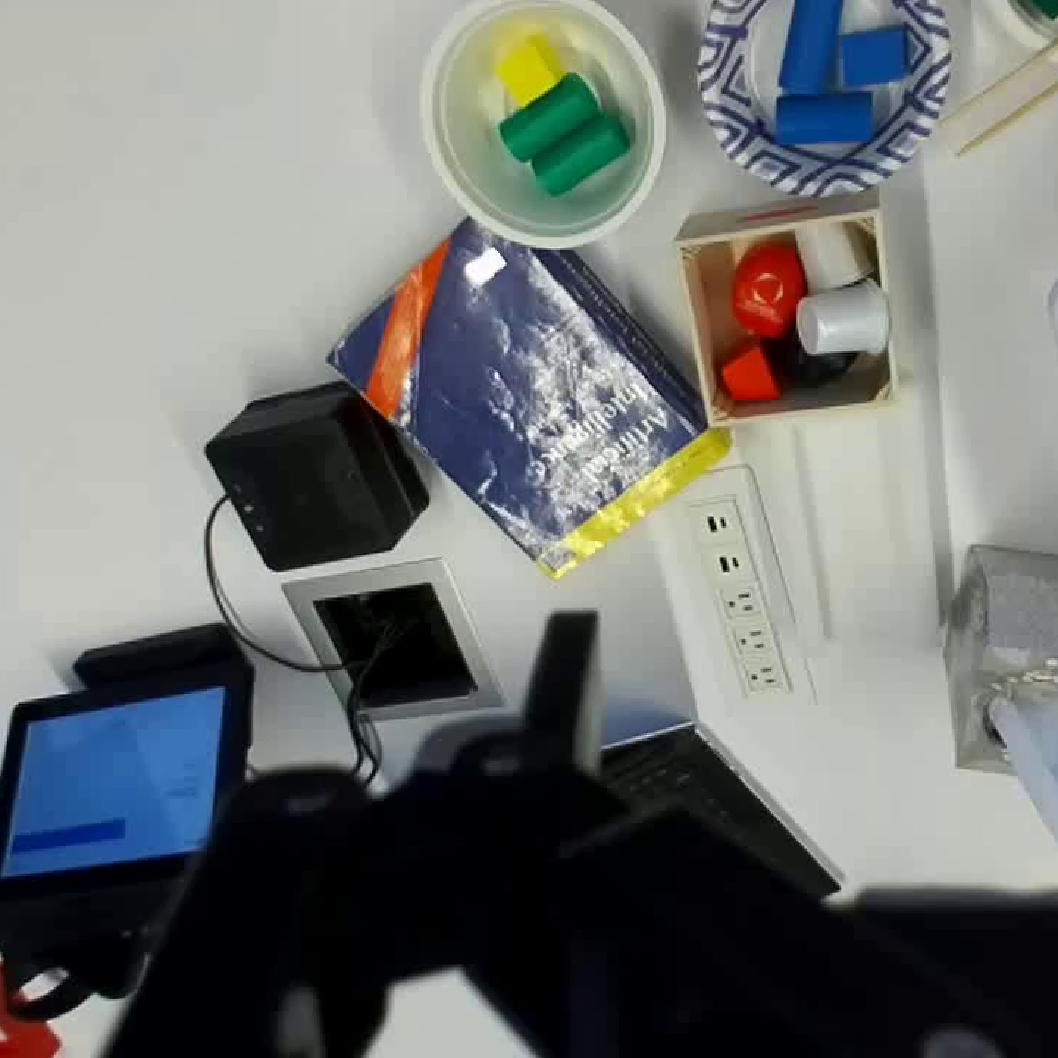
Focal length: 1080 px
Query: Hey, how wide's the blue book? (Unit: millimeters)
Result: It's about 244 millimeters across.
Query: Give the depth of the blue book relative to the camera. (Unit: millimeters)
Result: 780 millimeters from the camera.
